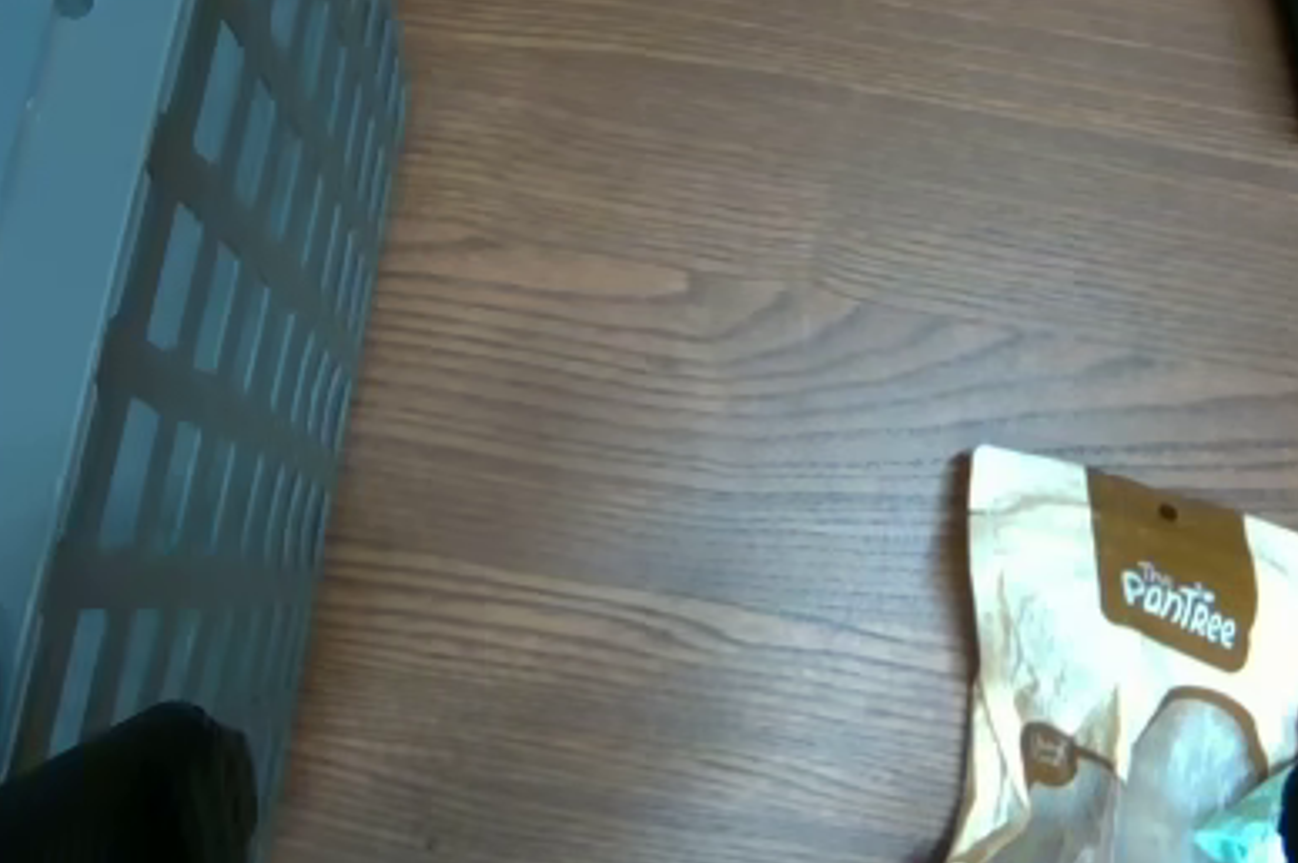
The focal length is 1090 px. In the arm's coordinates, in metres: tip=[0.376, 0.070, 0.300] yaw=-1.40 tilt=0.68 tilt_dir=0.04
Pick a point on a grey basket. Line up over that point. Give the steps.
Grey basket: pixel (132, 98)
Going straight down, the gripper lands at: (666, 662)
Error right in the picture ~ -0.087 m
Error up in the picture ~ 0.088 m
Picture right, in the arm's axes = (cos(yaw), sin(yaw)) = (cos(-1.40), sin(-1.40)) = (0.170, -0.985)
Picture up, in the arm's axes = (-sin(yaw), cos(yaw)) = (0.985, 0.170)
Move = error right * picture right + error up * picture up = -0.087 * (0.170, -0.985) + 0.088 * (0.985, 0.170) = (0.072, 0.101) m
New position = tip + move = (0.376, 0.070) + (0.072, 0.101) = (0.448, 0.171) m
Length of the move = sqrt(0.072**2 + 0.101**2) = 0.124 m
Lined up to begin with (within 0.02 m)? 0.124 >= 0.02, so no
